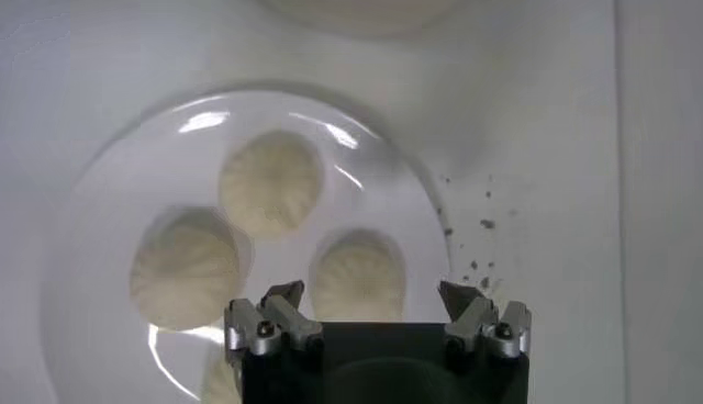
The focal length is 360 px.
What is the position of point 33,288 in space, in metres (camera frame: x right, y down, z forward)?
(-0.254, 0.067, 0.281)

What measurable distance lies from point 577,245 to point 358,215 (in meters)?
0.23

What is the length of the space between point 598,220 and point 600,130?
0.10m

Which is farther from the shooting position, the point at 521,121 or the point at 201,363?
the point at 521,121

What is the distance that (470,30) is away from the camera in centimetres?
36.2

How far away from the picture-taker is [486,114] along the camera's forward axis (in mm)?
357

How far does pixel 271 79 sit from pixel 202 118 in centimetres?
7.4

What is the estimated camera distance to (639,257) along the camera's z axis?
361 mm

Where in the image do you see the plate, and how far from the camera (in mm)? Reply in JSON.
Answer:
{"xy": [99, 197], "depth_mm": 277}

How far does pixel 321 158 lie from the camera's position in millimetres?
315

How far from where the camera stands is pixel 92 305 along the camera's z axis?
278 millimetres

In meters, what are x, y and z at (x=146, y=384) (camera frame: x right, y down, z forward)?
(-0.165, 0.143, 0.281)

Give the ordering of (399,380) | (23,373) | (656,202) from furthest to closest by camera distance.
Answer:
(656,202), (23,373), (399,380)

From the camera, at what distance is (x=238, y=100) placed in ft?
0.96

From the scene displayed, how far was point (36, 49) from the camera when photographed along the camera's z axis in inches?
11.75

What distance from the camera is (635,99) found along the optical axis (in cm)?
37.6

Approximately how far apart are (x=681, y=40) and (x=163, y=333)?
0.58 m
